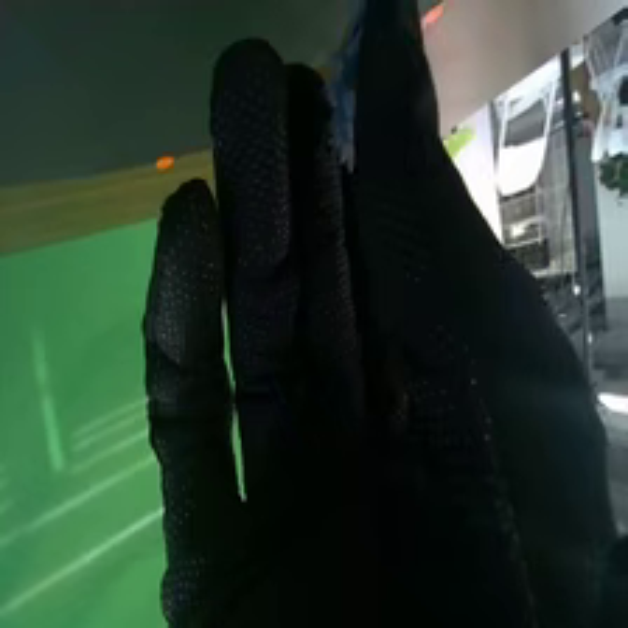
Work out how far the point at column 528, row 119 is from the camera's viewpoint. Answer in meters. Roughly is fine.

2.15 meters from the camera.

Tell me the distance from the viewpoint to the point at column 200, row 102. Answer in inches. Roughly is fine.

It's about 8 inches away.

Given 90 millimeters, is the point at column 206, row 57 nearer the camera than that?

nope

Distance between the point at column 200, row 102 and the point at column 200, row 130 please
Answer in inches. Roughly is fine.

Roughly 1 inch.

